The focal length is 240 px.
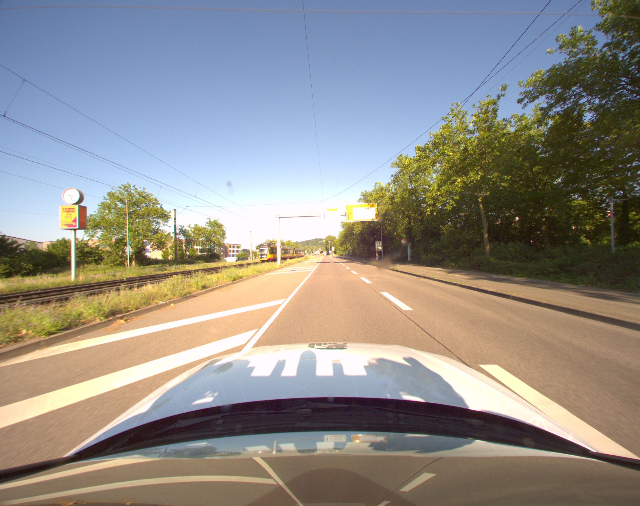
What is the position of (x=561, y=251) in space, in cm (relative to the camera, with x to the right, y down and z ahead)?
(1190, -1, 1203)

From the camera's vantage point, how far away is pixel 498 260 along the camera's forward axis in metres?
14.2

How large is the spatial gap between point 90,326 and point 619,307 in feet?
38.4

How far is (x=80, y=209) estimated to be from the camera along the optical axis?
13.6 metres

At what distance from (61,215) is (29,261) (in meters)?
26.3

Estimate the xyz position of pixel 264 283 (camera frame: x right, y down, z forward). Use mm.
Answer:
(-3116, 1633, 12412)

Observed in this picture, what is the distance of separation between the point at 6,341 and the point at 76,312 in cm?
123

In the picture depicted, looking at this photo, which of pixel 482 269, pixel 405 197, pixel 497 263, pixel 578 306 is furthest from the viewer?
pixel 405 197

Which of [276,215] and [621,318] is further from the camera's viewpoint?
[276,215]

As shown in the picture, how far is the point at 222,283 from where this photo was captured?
11.2 meters

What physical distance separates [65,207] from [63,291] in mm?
5338

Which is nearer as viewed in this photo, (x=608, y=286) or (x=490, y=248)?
(x=608, y=286)

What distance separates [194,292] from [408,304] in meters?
7.43

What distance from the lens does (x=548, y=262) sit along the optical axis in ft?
36.2

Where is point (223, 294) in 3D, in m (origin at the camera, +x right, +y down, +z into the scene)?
(-3.81, 1.59, 8.99)

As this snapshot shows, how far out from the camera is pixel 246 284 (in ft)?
38.9

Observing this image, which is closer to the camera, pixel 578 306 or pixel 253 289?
pixel 578 306

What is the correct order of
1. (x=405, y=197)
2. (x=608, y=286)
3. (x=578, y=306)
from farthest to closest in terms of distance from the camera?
(x=405, y=197), (x=608, y=286), (x=578, y=306)

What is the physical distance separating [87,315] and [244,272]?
32.6 feet

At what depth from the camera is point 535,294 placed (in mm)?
7470

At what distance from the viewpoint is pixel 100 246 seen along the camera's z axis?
124 feet

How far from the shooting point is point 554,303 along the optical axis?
633 cm

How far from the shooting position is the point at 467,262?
17.1 meters
